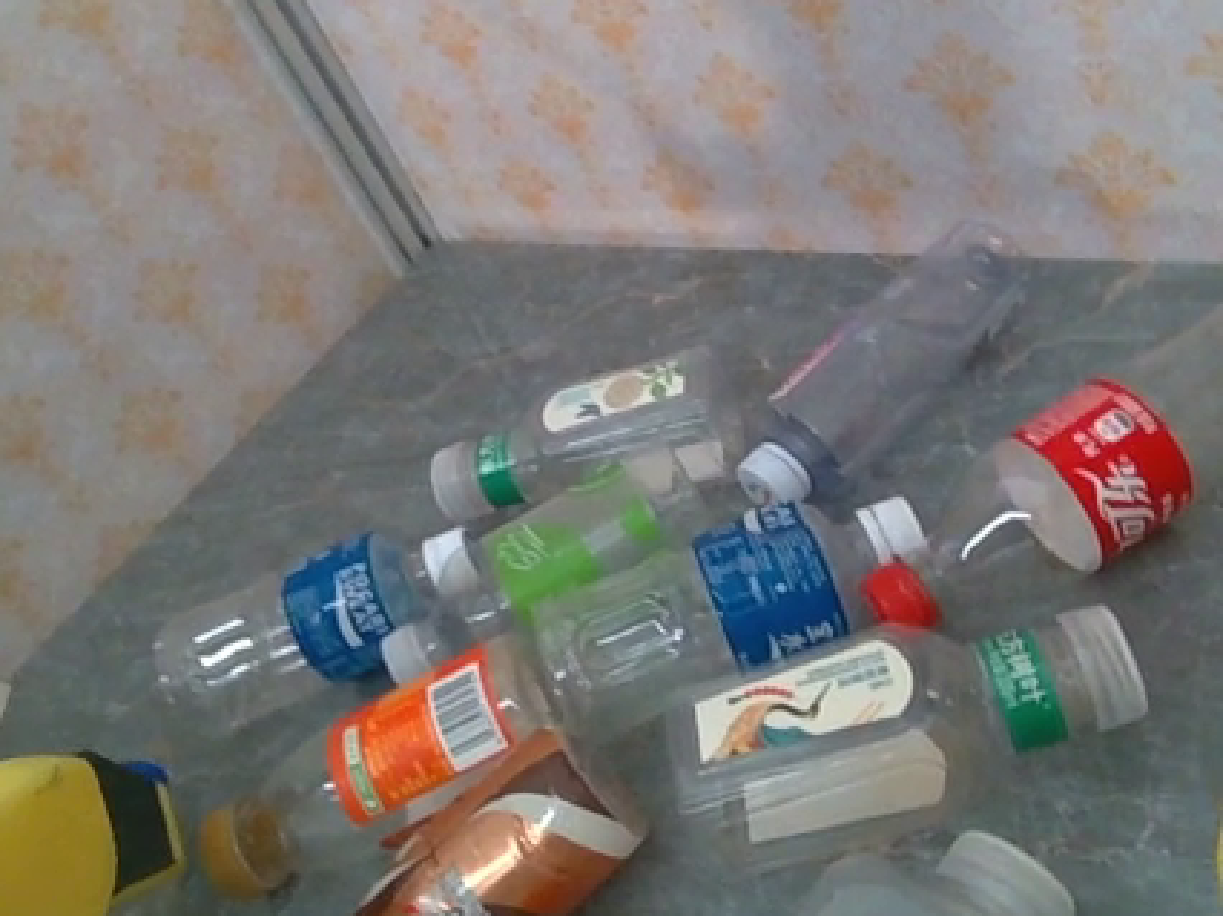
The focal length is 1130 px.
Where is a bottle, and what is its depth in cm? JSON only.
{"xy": [882, 368], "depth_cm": 53.1}
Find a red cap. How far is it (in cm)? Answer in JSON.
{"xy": [900, 598], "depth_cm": 42.4}
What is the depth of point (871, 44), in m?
0.599
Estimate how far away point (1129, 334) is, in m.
0.543
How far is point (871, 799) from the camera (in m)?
0.378
